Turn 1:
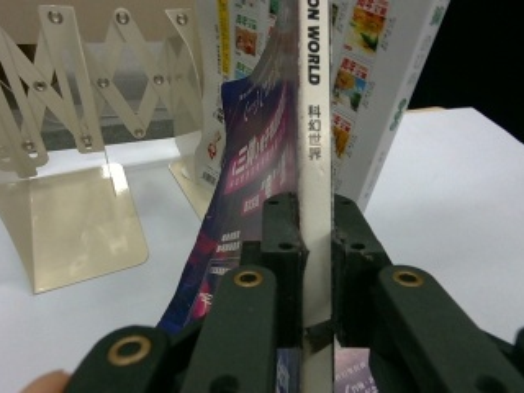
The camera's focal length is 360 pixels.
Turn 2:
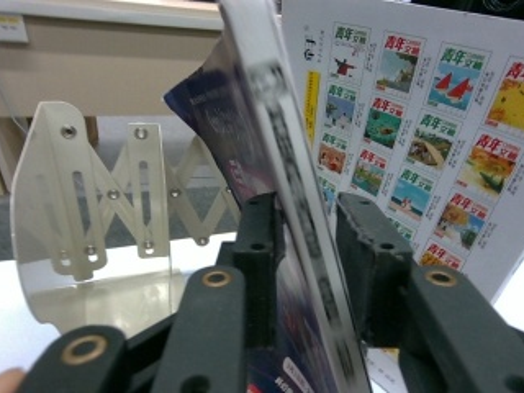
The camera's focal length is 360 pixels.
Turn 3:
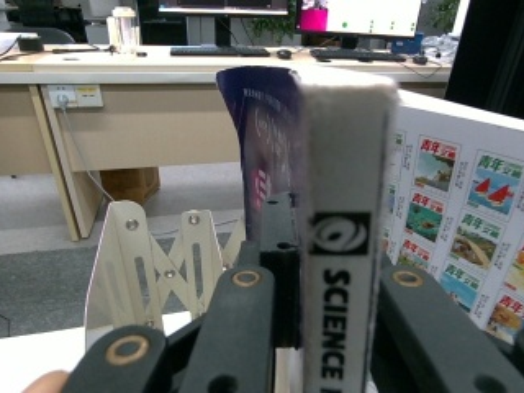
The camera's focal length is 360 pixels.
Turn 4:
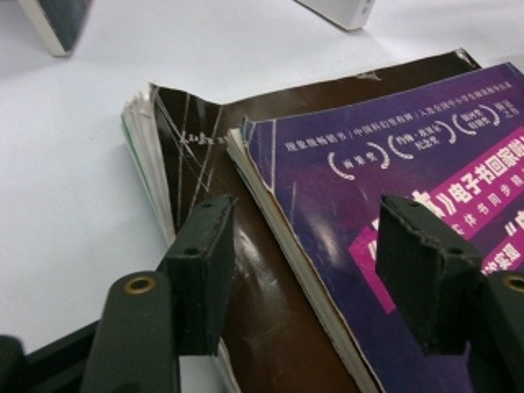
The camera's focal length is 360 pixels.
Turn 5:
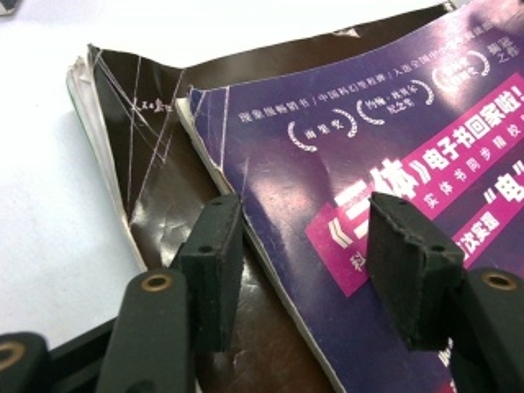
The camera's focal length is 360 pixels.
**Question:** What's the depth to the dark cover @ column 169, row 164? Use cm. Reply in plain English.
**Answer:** The dark cover @ column 169, row 164 has a depth from the camera of 11.9 cm.

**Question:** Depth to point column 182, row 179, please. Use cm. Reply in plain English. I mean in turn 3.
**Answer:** Along the camera's viewing axis, point column 182, row 179 is 222.3 cm out.

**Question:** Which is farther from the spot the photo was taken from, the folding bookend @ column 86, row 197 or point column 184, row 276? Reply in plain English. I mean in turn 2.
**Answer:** Between the folding bookend @ column 86, row 197 and point column 184, row 276, the more distant from the lens is point column 184, row 276.

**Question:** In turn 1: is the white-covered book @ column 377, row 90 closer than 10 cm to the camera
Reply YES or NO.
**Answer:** NO

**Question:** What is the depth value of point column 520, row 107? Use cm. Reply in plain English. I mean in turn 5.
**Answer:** Along the camera's viewing axis, point column 520, row 107 is 15.9 cm out.

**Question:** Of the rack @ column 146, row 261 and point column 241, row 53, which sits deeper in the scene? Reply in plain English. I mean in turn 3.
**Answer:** Of the rack @ column 146, row 261 and point column 241, row 53, the camera is farther from point column 241, row 53.

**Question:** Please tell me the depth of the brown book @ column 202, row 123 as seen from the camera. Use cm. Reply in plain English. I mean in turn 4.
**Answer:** The camera sees the brown book @ column 202, row 123 at a depth of 14.2 cm.

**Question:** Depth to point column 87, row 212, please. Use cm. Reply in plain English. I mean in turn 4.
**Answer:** Judging by eye, point column 87, row 212 is 12.8 cm from the camera.

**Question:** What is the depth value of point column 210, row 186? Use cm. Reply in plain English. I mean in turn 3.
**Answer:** The camera sees point column 210, row 186 at a depth of 215.0 cm.

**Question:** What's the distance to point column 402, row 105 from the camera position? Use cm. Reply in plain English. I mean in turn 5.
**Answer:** The photo places point column 402, row 105 at a depth of 14.7 cm.

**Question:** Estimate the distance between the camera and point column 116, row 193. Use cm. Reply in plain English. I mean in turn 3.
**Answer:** Point column 116, row 193 lies at roughly 185.2 cm from the camera.

